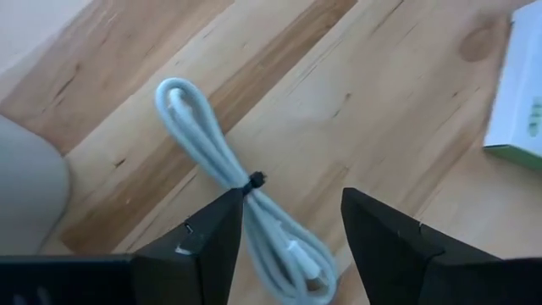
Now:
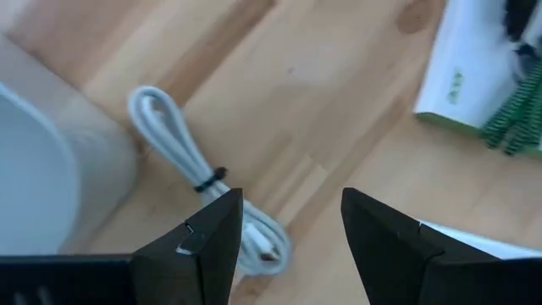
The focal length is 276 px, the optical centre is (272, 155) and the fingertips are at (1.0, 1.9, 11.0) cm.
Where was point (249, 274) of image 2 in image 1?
out of view
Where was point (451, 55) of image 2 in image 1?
[526, 84]
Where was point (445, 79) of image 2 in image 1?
[522, 109]
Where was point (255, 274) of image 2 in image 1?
out of view
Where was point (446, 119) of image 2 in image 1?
[525, 152]
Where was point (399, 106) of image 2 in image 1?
[465, 138]
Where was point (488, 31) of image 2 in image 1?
out of view
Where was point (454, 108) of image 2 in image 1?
[534, 141]
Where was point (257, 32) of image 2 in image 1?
[315, 51]
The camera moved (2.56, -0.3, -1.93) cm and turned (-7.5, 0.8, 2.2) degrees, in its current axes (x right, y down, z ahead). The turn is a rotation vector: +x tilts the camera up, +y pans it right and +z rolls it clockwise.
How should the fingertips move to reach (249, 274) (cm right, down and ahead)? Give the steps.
Match in image 1: out of view, so can't triangulate
Estimated depth: about 15.0 cm
Right of the camera = (x - centre x) * depth / focal length = (249 - 272) * 15.0 / 276 = -1.2 cm
Down from the camera = (y - centre y) * depth / focal length = (274 - 155) * 15.0 / 276 = 6.5 cm
From the fingertips = (right, down, depth) - fingertips = (-1.2, 6.5, 15.0) - (1.0, 1.9, 11.0) = (-2.2, 4.6, 4.0) cm
Is that point where the fingertips would close? no
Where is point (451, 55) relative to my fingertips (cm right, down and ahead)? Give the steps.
Match in image 1: (526, 84)
Lens distortion: small
With the camera's turn undone = (526, 84) rotated by (7.5, -0.8, -2.2) degrees = (527, 35)
Disparity in x = 527 - 451 = 76 px
Pixels from centre = 527 - 272 = 255 px
Depth = (focal length * move right - pixels from centre * move ahead) / disparity = (276 * 2.56 - 255 * (-1.93)) / 76 = (706.56 - (-492.15)) / 76 = 1198.71 / 76 = 15.8 cm
Right of the camera: about 10.4 cm
Down from the camera: about -5.8 cm
From the fingertips = (right, down, depth) - fingertips = (10.4, -5.8, 15.8) - (1.0, 1.9, 11.0) = (9.4, -7.7, 4.8) cm
Is that point where the fingertips would close? no
